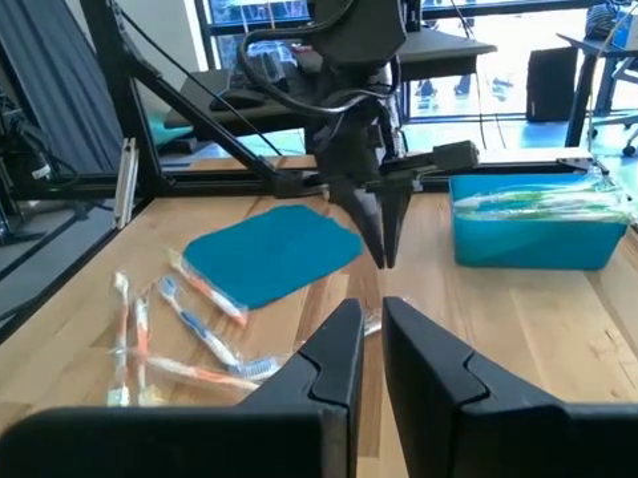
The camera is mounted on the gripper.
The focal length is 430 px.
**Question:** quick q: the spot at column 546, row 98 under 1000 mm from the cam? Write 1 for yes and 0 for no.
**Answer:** 0

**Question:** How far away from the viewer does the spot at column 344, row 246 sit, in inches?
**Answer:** 22.2 in

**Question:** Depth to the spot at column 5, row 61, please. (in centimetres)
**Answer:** 230.3 cm

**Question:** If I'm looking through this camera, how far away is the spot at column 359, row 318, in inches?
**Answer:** 3.6 in

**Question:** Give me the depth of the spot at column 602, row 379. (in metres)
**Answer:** 0.352 m

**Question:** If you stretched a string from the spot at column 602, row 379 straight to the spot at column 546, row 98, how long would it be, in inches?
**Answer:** 127.5 in

